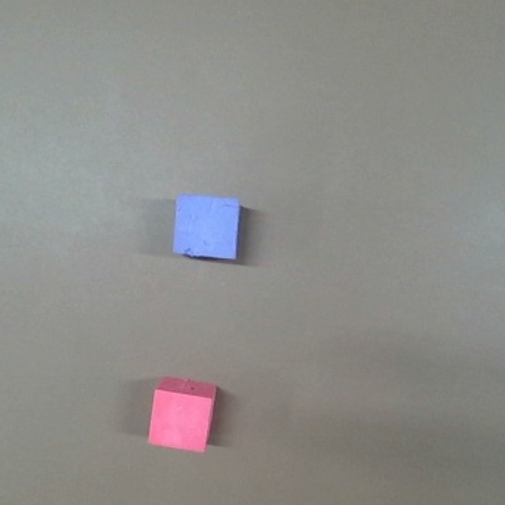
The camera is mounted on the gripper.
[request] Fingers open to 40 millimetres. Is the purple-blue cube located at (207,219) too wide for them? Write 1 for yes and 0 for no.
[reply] 1
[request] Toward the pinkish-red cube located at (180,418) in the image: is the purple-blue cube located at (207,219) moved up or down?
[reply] down
